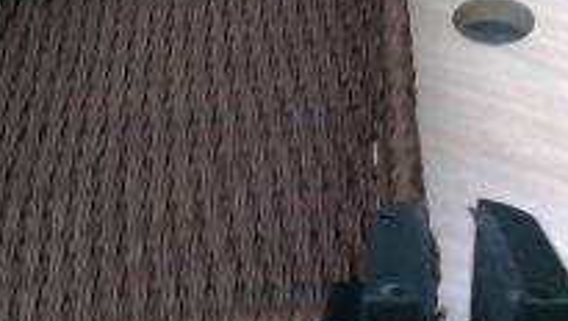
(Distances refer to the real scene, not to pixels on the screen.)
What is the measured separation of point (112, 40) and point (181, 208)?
153mm

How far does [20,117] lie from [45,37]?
0.234 ft

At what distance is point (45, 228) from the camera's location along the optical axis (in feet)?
1.00

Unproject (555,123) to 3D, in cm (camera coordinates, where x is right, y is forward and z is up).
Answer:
(14.1, 29.6, 2.0)

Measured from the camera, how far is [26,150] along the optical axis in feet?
1.13

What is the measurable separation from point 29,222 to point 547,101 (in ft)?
0.88

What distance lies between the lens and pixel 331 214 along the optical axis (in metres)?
0.27

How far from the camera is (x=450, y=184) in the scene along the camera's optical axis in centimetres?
28.3

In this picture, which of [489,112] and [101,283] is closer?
[101,283]

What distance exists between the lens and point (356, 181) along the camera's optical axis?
28.4 centimetres

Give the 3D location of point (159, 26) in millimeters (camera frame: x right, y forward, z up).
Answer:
(-74, 399, 83)

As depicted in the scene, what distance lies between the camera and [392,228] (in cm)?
9.2

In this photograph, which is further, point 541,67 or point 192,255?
point 541,67

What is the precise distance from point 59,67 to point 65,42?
0.96 inches

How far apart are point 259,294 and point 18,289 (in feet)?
0.36

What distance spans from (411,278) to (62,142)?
0.973 feet

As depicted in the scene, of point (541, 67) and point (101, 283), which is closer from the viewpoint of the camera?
point (101, 283)

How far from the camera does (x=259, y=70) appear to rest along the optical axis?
352mm

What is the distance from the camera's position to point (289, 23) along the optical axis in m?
0.38

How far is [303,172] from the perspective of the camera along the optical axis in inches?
11.53

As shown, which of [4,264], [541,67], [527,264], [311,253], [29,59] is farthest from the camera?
[29,59]

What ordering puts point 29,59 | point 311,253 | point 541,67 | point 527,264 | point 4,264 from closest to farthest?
point 527,264 < point 311,253 < point 4,264 < point 541,67 < point 29,59

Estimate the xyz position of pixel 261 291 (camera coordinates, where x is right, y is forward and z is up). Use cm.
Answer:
(-0.8, 25.4, -5.5)
